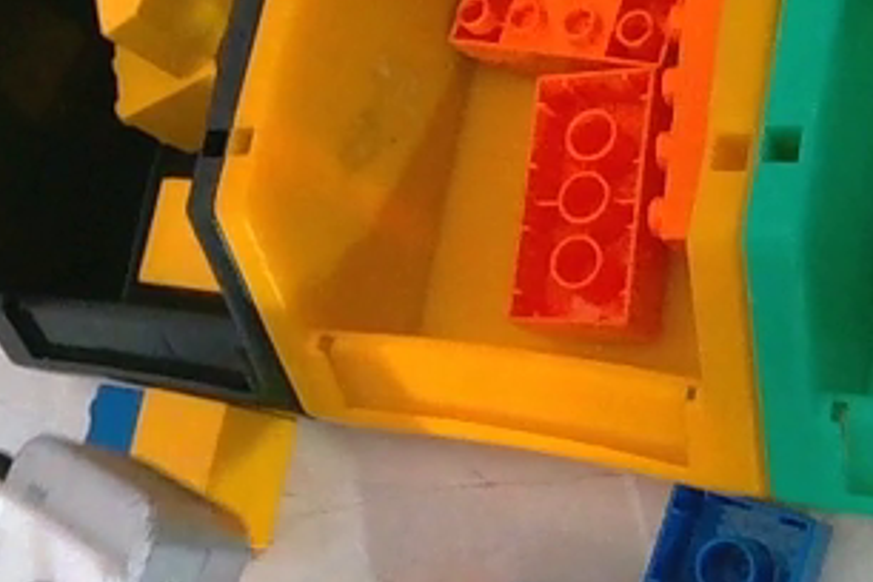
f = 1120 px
The orange lego at 589,258 should sit in the middle of the final image. Adding canvas is not allowed, only trimming: which side, left or right? Answer in JSON.
Answer:
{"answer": "left"}
If the robot shifts sideways to the camera's right, does it go toward or away from the orange lego at 589,258? Answer in JSON.
Answer:
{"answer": "toward"}
